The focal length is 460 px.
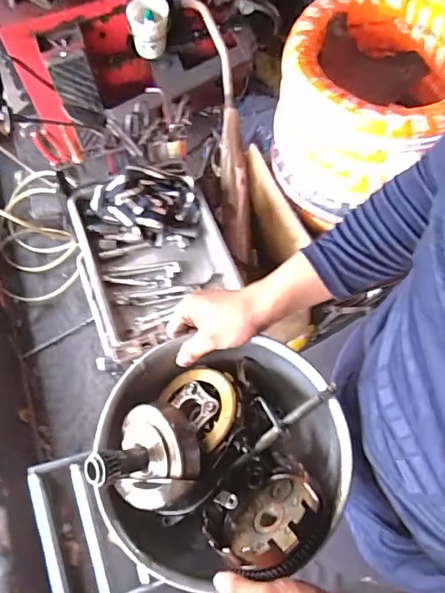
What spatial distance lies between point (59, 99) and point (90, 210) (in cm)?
50.2

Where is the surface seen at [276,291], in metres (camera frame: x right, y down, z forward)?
(0.055, -0.003, 0.491)

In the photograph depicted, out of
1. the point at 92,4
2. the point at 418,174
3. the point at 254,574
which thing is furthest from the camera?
the point at 92,4

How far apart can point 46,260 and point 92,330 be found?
32.9 centimetres

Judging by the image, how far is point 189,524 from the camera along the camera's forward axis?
0.50 m

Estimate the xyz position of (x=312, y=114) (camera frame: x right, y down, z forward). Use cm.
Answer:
(19.9, -40.7, 110.5)

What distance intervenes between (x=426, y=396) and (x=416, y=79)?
47.99 inches

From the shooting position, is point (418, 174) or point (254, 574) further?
point (418, 174)

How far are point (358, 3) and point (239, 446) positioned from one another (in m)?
1.15

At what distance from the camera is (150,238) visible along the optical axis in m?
1.22

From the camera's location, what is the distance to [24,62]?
142.8cm

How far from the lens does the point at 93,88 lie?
1.50 m

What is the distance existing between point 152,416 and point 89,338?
1137 millimetres

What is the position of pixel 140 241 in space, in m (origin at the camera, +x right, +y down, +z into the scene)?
(-0.225, -0.141, 1.250)

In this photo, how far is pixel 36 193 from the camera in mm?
1740

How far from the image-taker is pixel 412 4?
1190 mm

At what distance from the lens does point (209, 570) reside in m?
0.45

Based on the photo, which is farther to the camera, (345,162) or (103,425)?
(345,162)

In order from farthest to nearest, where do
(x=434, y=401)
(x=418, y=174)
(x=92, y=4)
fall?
1. (x=92, y=4)
2. (x=418, y=174)
3. (x=434, y=401)

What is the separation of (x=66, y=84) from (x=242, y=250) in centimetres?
75.1

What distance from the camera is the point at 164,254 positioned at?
124.3 cm

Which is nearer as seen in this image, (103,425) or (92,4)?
(103,425)

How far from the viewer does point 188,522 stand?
49.8 centimetres
